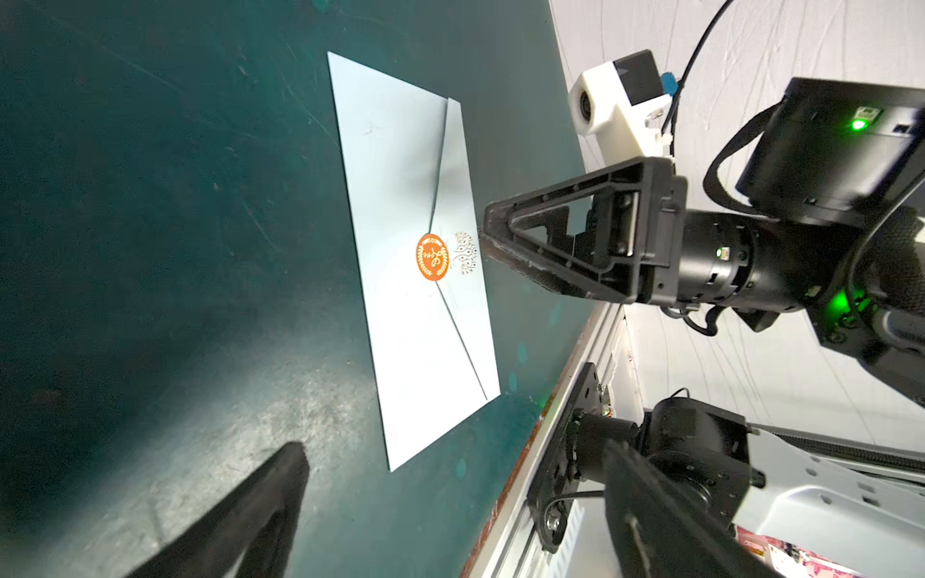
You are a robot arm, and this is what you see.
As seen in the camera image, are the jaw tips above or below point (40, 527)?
above
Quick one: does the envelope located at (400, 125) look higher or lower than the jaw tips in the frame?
higher
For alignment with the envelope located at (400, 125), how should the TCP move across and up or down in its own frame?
3.6 cm to the left, 7.7 cm up
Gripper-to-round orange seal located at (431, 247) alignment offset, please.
1.7 cm to the left, 0.7 cm up
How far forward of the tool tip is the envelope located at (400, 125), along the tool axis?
~16.1 cm
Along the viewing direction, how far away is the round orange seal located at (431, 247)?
~21.8 cm
